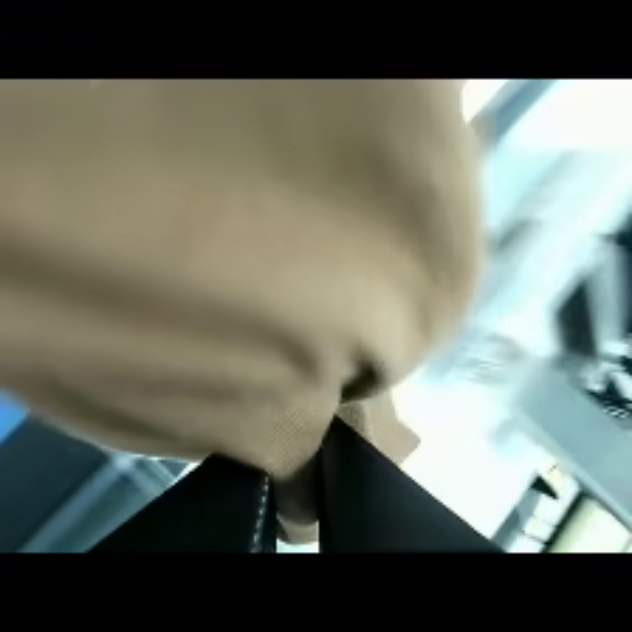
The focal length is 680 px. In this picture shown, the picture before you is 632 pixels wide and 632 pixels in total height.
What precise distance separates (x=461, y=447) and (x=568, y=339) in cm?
12.0

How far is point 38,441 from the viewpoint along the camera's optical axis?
0.271 m

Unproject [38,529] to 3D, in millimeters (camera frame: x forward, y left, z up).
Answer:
(288, 109, -86)

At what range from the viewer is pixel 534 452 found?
19.54 inches

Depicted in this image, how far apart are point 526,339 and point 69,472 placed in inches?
10.61

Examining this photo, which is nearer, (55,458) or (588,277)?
(55,458)

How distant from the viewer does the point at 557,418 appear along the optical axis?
352 millimetres

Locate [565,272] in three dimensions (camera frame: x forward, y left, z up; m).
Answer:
(0.425, -0.170, 0.034)

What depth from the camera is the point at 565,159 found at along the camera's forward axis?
405mm

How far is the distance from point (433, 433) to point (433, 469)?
0.028 m

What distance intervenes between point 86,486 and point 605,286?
363 millimetres

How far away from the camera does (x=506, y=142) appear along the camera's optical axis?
1.187 ft

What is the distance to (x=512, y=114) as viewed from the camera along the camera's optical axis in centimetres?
35.8

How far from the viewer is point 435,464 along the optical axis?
41.6 cm

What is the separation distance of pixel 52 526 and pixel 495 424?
0.286 meters

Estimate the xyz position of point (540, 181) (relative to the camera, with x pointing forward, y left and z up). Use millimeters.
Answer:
(397, -144, 85)

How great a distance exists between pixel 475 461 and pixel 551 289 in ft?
0.401

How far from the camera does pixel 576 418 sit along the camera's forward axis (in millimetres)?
351

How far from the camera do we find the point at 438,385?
39.6 centimetres

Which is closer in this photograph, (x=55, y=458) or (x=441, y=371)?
(x=55, y=458)

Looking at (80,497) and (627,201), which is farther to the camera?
(627,201)
